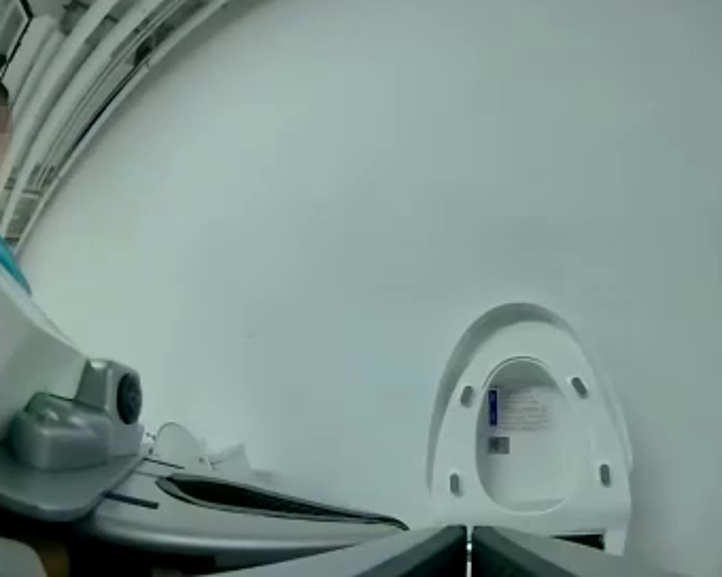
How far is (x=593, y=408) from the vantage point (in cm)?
48.3

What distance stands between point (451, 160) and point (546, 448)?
75.9 centimetres

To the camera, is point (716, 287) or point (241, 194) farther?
point (241, 194)

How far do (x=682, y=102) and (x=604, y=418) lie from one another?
0.869 meters

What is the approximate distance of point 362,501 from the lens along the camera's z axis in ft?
2.842

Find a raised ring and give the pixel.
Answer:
[525,334]

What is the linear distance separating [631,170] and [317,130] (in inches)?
36.45

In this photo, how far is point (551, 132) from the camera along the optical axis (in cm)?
72.1

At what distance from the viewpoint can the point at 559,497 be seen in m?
0.487

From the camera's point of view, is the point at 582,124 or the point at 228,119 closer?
the point at 582,124

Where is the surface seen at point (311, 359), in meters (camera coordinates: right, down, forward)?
(-0.155, 0.208, 0.990)

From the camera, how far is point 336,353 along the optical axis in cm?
94.5

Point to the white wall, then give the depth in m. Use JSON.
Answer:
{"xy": [438, 117], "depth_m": 0.879}

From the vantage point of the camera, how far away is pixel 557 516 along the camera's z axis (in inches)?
16.97

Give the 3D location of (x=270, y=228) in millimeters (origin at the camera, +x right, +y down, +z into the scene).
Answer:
(-296, -200, 1129)

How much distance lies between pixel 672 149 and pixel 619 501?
2.807ft

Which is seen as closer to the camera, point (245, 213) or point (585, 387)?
point (585, 387)

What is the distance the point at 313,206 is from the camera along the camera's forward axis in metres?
1.047

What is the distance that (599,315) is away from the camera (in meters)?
0.603
